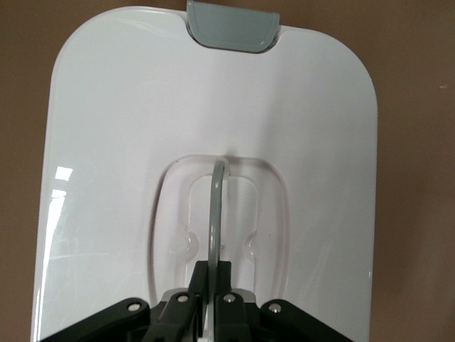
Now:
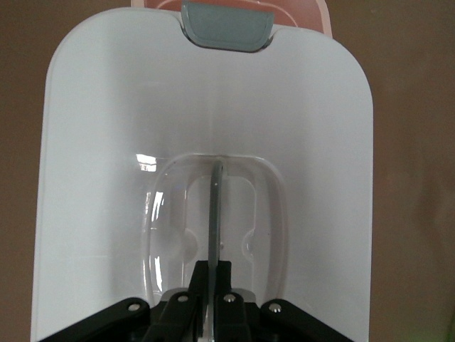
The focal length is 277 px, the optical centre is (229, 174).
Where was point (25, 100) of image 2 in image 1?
[18, 136]
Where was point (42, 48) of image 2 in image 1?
[43, 87]
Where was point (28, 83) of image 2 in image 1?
[24, 119]
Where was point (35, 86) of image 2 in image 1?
[29, 124]
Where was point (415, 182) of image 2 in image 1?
[440, 314]
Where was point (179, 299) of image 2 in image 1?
on the gripper
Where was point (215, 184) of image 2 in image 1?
moved
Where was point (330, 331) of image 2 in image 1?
on the gripper
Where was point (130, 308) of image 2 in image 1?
on the gripper
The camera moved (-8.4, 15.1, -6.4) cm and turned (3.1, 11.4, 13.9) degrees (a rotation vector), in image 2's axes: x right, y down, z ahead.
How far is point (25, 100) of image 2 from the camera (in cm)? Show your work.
Same point in image 1: (18, 136)
Lens distortion: small
Without the rotation = (18, 136) rotated by (-3.1, -11.4, -13.9) degrees = (-87, 215)
Shift in y = 215 - 100 = 115 px
Pixels from centre = 215 - 174 = 41 px
Depth = (focal length * move down - pixels from centre * move ahead) / shift = (277 * 15.1 - 41 * (-6.4)) / 115 = (4182.7 - (-262.4)) / 115 = 4445.1 / 115 = 38.7 cm
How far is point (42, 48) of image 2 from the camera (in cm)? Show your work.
Same point in image 1: (43, 87)
Lens distortion: small
Without the rotation = (43, 87) rotated by (-3.1, -11.4, -13.9) degrees = (-65, 151)
Shift in x = -65 - 42 = -107 px
Pixels from centre = -65 - 229 = -294 px
Depth = (focal length * move right - pixels from centre * move ahead) / shift = (277 * (-8.4) - (-294) * (-6.4)) / (-107) = (-2326.8 - 1881.6) / (-107) = -4208.4 / (-107) = 39.3 cm
